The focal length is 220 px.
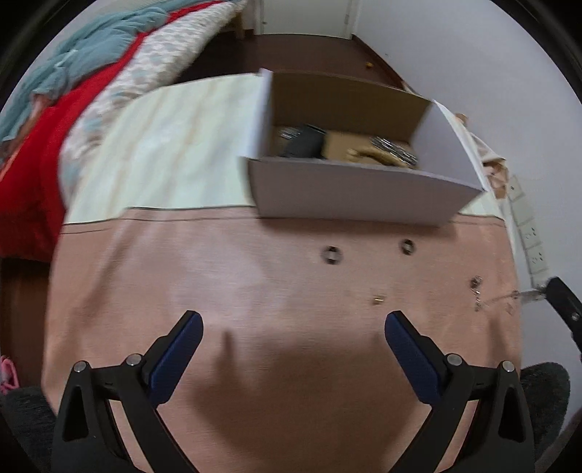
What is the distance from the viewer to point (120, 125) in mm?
219

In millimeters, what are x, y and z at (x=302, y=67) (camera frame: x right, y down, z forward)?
(57, -1130, 1062)

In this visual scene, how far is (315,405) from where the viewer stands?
0.423 feet

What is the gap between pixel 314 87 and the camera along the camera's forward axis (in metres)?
0.170

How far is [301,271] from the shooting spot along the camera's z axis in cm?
16.4

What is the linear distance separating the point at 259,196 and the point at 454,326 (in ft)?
0.650

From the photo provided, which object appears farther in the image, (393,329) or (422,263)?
(422,263)

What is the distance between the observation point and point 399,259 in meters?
0.172

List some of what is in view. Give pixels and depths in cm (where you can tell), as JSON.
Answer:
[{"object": "white cardboard box", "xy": [357, 192], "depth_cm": 14.0}, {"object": "pink cloth", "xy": [254, 291], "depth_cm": 15.6}, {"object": "thin silver chain", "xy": [476, 283]}]

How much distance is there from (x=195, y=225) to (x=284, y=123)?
141mm

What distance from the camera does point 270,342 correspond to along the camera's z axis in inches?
5.69

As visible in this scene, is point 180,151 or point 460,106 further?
point 460,106

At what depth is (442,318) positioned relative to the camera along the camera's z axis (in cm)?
15.5

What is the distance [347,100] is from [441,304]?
8.29 inches

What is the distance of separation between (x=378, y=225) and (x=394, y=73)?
5.098 feet

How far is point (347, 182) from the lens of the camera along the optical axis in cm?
13.0

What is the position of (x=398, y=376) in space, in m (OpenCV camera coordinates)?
(0.082, 0.100, 0.138)

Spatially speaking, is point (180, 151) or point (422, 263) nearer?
point (422, 263)
